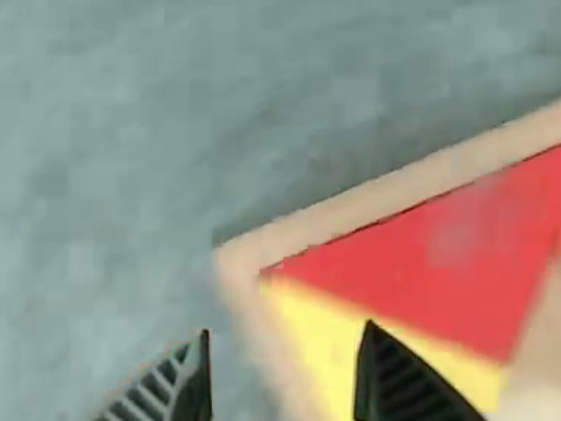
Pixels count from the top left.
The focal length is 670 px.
Of the surface at (370,396) and the surface at (200,3), which has the smaller depth?
A: the surface at (370,396) B: the surface at (200,3)
Answer:
A
Next, the distance between the surface at (200,3) and the surface at (445,360).
A: 22 centimetres B: 80 centimetres C: 42 centimetres D: 11 centimetres
Answer:
D
How far off is the surface at (542,102) from whoever took this picture?
A: 18 centimetres B: 8 centimetres
Answer:
A
How far is the surface at (370,396) located from the surface at (414,270)?
A: 7 centimetres B: 14 centimetres C: 27 centimetres D: 51 centimetres
Answer:
A
Could you estimate how far the surface at (339,218) is from the camera?
A: 18 centimetres B: 10 centimetres
Answer:
A
So how far away from us is the surface at (414,270) in this picture?
A: 44 centimetres B: 18 centimetres C: 11 centimetres D: 28 centimetres
Answer:
B
How far is the surface at (557,160) from me, looking through this camera?
A: 17 centimetres B: 11 centimetres C: 7 centimetres
Answer:
A
At what distance from the camera does the surface at (445,360) appear?
A: 18 centimetres B: 32 centimetres
Answer:
A
